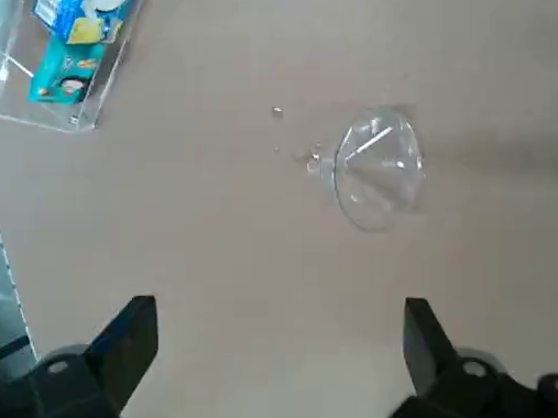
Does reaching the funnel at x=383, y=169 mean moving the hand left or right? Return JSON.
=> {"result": "right"}
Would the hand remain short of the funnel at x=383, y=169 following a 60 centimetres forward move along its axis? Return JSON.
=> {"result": false}
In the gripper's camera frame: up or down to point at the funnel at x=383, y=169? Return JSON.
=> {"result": "up"}
